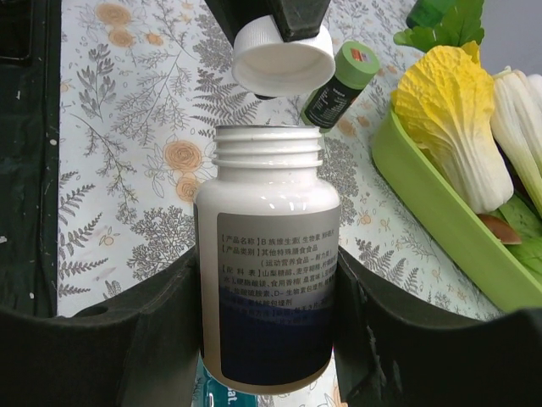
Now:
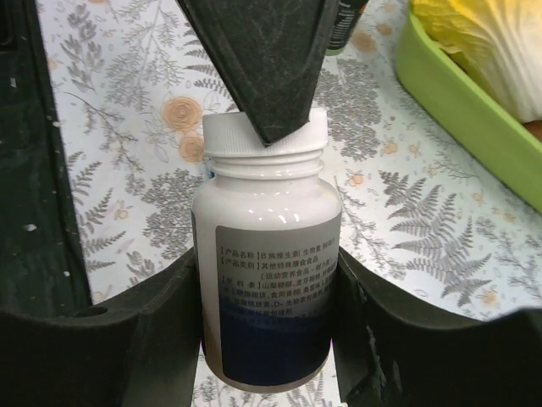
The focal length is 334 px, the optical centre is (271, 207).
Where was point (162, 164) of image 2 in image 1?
[157, 198]
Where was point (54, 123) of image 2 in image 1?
[51, 141]
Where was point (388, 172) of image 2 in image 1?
[362, 240]
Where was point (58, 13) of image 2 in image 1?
[81, 46]
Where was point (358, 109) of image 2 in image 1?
[340, 181]
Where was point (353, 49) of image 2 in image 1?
[338, 131]
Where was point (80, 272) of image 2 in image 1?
[47, 296]
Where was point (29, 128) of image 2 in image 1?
[25, 139]
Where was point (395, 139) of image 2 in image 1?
[369, 212]
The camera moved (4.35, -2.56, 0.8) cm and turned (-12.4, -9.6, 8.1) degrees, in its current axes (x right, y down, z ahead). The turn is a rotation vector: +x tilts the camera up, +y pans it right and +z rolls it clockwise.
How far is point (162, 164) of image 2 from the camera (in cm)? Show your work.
Same point in image 1: (157, 198)
Lens distortion: small
Without the rotation = (157, 198) rotated by (12.4, 9.6, -8.1) degrees = (209, 138)
Shift in x = 209 - 162 = 47 px
Pixels from centre = 209 - 271 = -62 px
Depth = (focal length * move right - pixels from centre * move ahead) / shift = (334 * 4.35 - (-62) * 0.8) / 47 = (1452.9 - (-49.6)) / 47 = 1502.5 / 47 = 32.0 cm
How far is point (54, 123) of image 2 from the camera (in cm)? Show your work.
Same point in image 1: (51, 141)
Lens distortion: small
Without the rotation = (51, 141) rotated by (12.4, 9.6, -8.1) degrees = (103, 99)
Shift in x = 103 - 54 = 49 px
Pixels from centre = 103 - 271 = -168 px
Depth = (focal length * move right - pixels from centre * move ahead) / shift = (334 * 4.35 - (-168) * 0.8) / 49 = (1452.9 - (-134.4)) / 49 = 1587.3 / 49 = 32.4 cm
